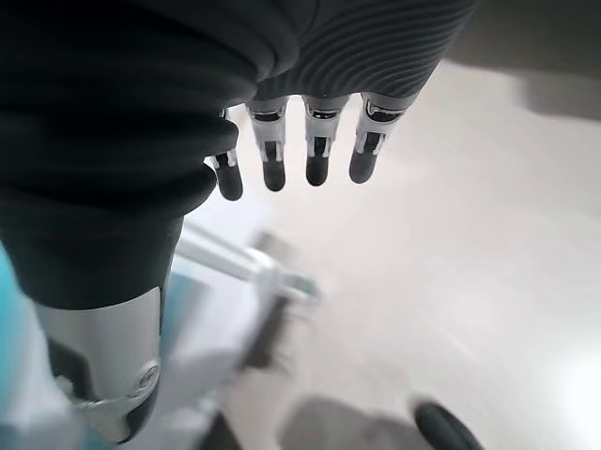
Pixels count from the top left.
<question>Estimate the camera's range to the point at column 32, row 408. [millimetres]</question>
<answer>Around 331 millimetres.</answer>
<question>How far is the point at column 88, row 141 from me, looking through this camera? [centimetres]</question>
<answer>Roughly 3.7 centimetres.</answer>
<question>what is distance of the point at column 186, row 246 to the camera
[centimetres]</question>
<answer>That's 43.6 centimetres.</answer>
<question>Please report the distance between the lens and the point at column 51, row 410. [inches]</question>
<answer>Estimated at 13.7 inches.</answer>
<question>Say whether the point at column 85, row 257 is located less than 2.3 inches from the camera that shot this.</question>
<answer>yes</answer>
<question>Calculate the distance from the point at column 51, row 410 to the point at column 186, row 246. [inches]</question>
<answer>Looks like 10.0 inches.</answer>
